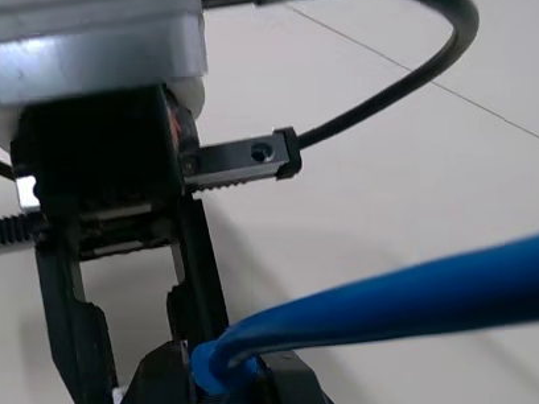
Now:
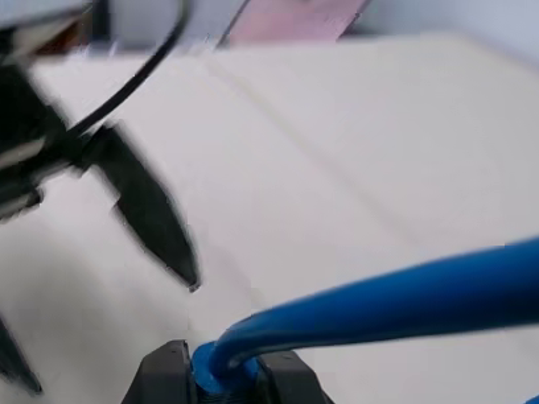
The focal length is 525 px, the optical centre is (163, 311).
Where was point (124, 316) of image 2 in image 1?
[231, 228]
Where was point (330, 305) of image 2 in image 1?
on the gripper
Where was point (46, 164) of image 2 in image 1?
moved
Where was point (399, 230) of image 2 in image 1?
out of view
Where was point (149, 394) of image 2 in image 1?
on the gripper
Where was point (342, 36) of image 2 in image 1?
out of view
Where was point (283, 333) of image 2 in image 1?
on the gripper
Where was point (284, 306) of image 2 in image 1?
on the gripper
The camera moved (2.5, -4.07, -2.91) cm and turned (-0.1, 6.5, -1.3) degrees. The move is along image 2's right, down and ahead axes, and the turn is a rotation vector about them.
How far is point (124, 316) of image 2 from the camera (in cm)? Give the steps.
Same point in image 1: (231, 228)
Lens distortion: small
With the camera's turn undone = (231, 228) rotated by (0.1, -6.5, 1.3) degrees = (173, 229)
Parallax in y = 229 - 316 = -87 px
Pixels from centre = 229 - 311 = -82 px
Depth = (focal length × move down - pixels from centre × move ahead) / parallax = (525 × (-4.07) - (-82) × (-2.91)) / (-87) = (-2136.75 - 238.62) / (-87) = -2375.37 / (-87) = 27.3 cm
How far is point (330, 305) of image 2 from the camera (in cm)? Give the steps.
Same point in image 1: it moves with the camera, so can't triangulate
Depth ≈ 5.6 cm
